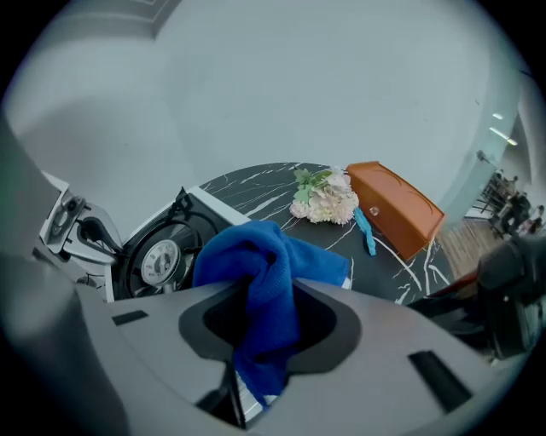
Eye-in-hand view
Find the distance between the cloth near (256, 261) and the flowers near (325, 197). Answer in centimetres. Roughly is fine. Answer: ~19 centimetres
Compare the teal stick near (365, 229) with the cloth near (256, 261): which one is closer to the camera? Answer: The cloth is in front.
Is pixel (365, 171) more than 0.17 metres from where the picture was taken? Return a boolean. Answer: true
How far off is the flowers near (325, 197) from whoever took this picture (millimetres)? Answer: It's 235 millimetres away.
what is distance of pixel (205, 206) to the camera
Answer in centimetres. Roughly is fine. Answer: 21 centimetres or so.
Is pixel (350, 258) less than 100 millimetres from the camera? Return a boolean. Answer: false
